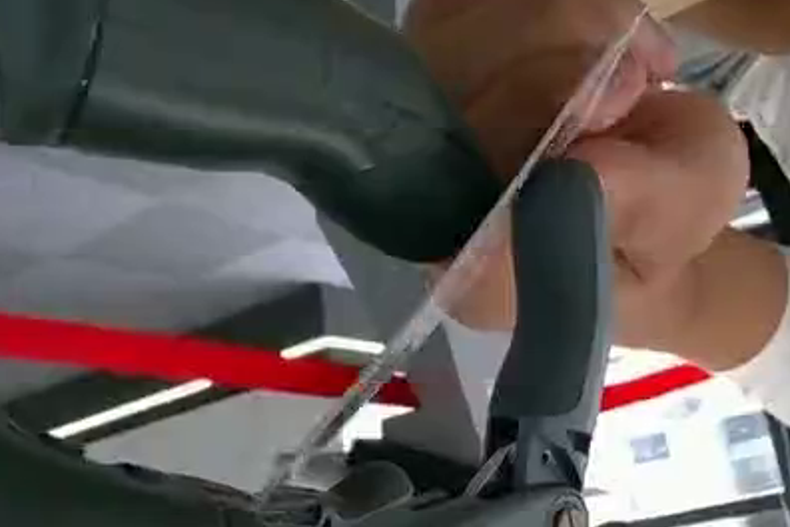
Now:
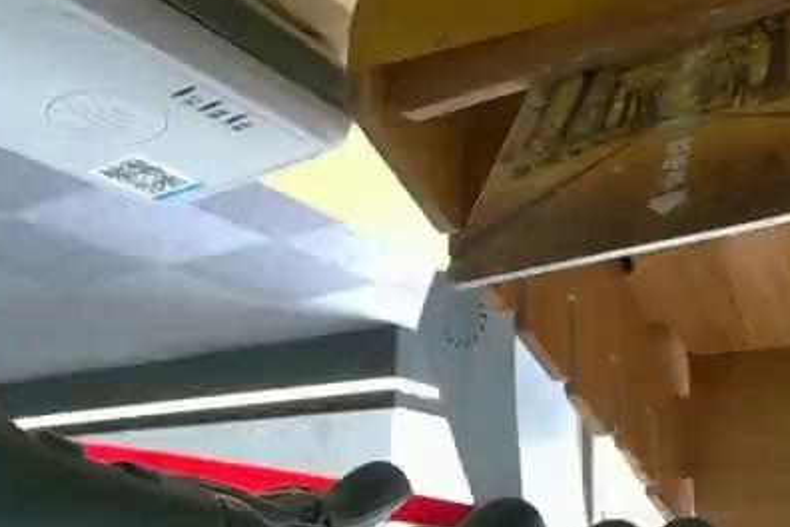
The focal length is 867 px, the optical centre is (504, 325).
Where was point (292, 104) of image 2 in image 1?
out of view
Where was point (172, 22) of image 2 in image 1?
out of view
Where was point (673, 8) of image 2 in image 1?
out of view
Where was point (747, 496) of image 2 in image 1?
out of view
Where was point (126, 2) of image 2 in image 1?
out of view
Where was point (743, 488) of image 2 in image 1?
out of view
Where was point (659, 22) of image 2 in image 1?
out of view
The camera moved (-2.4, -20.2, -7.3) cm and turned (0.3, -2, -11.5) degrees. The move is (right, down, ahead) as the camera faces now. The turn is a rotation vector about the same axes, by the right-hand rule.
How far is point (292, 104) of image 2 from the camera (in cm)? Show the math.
In image 1: out of view, so can't triangulate
Estimated depth ≈ 23.5 cm
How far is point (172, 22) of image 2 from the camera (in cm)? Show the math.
In image 1: out of view, so can't triangulate
Estimated depth ≈ 20.3 cm
